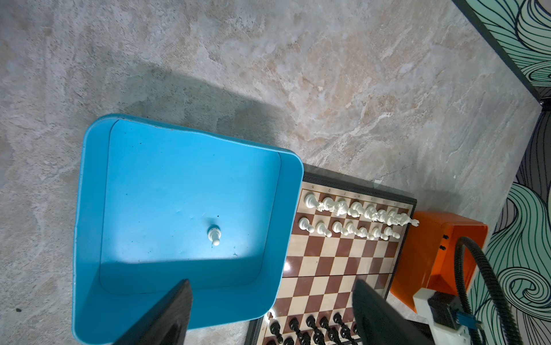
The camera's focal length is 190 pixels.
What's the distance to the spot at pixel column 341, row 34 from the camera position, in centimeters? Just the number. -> 25.8
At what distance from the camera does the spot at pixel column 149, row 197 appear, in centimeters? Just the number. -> 20.6
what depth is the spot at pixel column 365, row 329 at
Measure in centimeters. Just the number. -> 8.1
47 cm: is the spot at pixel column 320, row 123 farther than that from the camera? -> no
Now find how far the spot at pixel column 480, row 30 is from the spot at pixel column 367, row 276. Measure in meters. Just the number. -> 0.495
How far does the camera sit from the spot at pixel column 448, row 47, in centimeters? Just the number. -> 34.4
